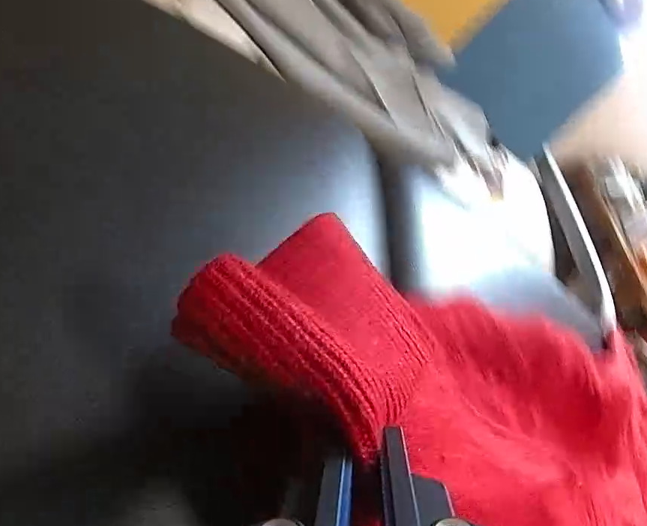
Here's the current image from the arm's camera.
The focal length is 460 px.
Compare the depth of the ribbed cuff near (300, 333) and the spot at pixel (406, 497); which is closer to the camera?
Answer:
the spot at pixel (406, 497)
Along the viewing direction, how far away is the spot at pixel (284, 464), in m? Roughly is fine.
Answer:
0.15m
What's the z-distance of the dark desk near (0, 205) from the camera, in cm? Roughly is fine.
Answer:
14cm
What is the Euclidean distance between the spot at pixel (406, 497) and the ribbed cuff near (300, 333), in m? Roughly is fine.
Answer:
0.05m
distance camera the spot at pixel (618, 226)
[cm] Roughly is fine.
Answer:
120cm
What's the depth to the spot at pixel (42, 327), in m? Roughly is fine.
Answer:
0.13m
